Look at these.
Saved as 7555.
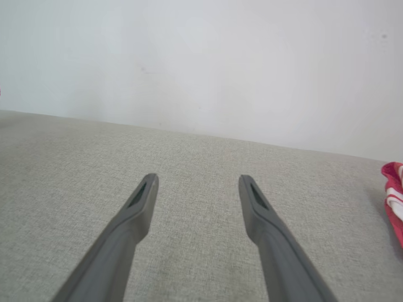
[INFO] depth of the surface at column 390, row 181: 0.220 metres.
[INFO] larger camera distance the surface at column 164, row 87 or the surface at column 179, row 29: The surface at column 164, row 87.
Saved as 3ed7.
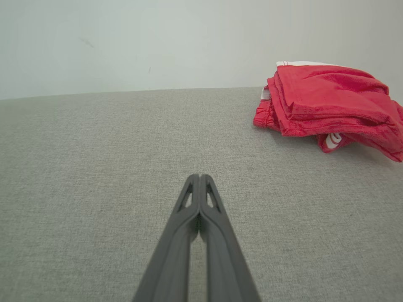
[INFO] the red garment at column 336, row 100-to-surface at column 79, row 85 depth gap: 0.408 metres.
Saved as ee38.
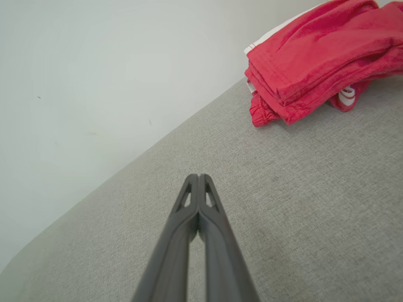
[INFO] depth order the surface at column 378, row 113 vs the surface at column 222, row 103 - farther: The surface at column 222, row 103.
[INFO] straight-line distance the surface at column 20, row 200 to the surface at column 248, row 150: 0.855 metres.
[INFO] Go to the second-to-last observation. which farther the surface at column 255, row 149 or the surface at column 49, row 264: The surface at column 255, row 149.
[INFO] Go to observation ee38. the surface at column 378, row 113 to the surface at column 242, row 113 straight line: 0.163 metres.
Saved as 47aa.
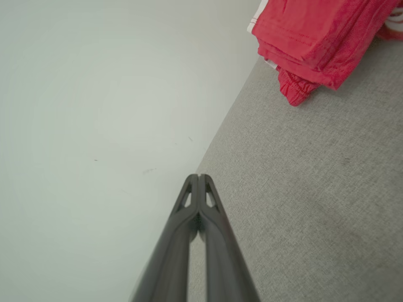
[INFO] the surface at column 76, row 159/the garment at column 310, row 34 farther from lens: The surface at column 76, row 159.
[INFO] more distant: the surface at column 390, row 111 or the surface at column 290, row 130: The surface at column 290, row 130.
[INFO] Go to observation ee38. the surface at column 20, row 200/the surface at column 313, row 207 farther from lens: The surface at column 20, row 200.
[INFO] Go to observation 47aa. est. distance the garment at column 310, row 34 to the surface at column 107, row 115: 0.447 metres.
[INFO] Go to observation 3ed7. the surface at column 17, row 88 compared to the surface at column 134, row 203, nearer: The surface at column 134, row 203.
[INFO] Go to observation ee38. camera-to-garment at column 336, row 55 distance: 0.172 metres.
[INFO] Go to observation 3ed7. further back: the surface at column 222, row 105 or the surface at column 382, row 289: The surface at column 222, row 105.
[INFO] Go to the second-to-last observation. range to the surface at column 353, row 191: 0.152 metres.
